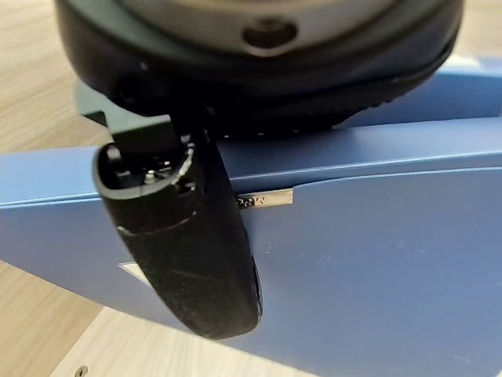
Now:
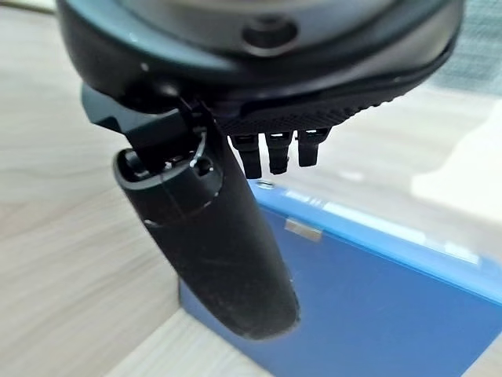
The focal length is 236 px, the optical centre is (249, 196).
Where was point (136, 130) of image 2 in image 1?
on the gripper
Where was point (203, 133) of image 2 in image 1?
on the gripper
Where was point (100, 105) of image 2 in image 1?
on the gripper
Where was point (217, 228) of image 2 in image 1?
on the gripper
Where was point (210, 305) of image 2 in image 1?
on the gripper
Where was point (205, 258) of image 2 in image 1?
on the gripper
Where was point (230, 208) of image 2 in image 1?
on the gripper
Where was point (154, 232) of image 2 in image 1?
on the gripper
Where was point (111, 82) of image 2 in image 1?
on the gripper
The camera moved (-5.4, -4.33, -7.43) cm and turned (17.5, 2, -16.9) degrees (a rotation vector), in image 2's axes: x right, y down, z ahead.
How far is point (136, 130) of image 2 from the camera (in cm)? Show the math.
In image 1: it moves with the camera, so can't triangulate
Depth ≈ 6.0 cm
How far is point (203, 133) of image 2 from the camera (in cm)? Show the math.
In image 1: it moves with the camera, so can't triangulate
Depth ≈ 5.9 cm
